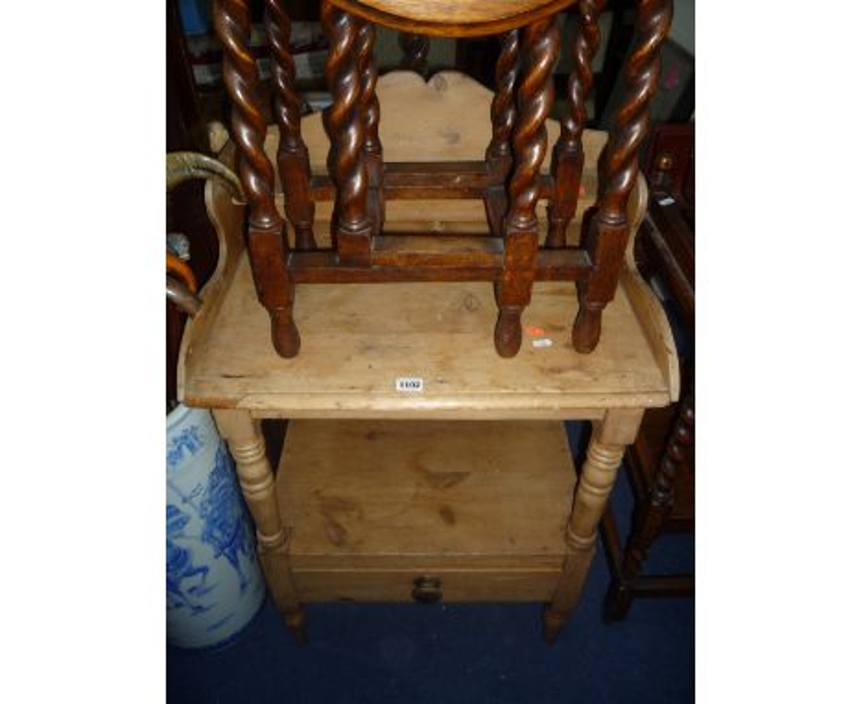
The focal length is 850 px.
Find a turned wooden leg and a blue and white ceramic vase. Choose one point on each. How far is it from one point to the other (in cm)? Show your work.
Turned wooden leg: at (524, 183), depth ≈ 99.9 cm
Blue and white ceramic vase: at (207, 537), depth ≈ 139.6 cm
Difference in the image plane ≈ 69.1 cm
Depth difference = 139.6 - 99.9 = 39.7 cm
Distance = √(difference in the image plane² + depth difference²) = √(69.1² + 39.7²) = 79.7 cm
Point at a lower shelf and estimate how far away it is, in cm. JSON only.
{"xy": [425, 509], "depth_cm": 145.4}
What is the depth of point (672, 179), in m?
1.549
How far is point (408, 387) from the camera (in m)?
1.137
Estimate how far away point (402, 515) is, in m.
1.445
